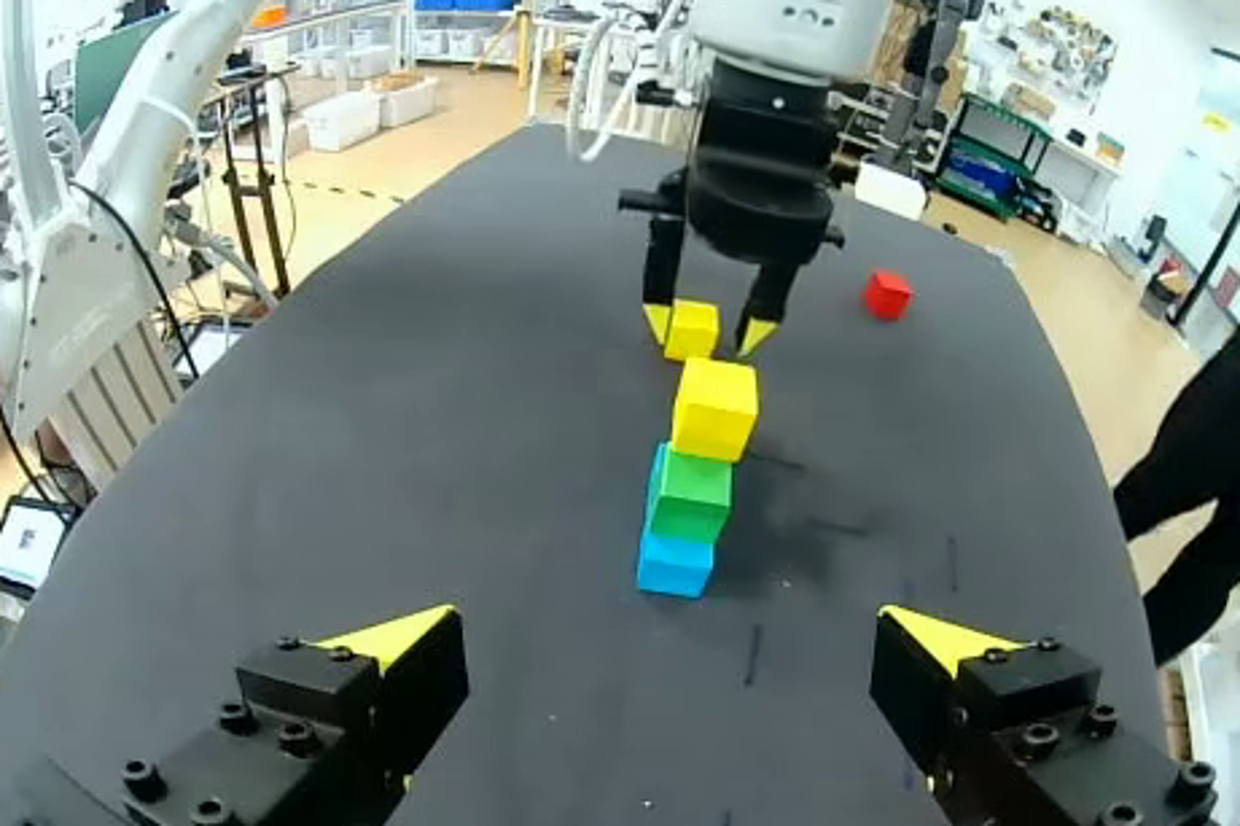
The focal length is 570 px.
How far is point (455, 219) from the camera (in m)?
0.471
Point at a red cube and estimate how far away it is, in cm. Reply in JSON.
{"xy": [883, 294], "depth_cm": 46.7}
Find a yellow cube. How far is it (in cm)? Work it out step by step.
Position in the image: (716, 394)
Opposite edges: (708, 455), (724, 365)
Size in the image = √((724 - 708)² + (455 - 365)²) = 91 px
Physical size ≈ 3.9 cm
Distance = focal length × physical size / size in the image = 570 × 3.9 / 91 = 24.4 cm
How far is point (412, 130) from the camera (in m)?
2.649
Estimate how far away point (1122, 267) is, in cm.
308.2
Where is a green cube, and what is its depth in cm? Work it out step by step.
Position in the image: (687, 488)
Opposite edges: (683, 538), (696, 458)
Size in the image = √((696 - 683)² + (538 - 458)²) = 81 px
Physical size ≈ 3.5 cm
Distance = focal length × physical size / size in the image = 570 × 3.5 / 81 = 24.6 cm
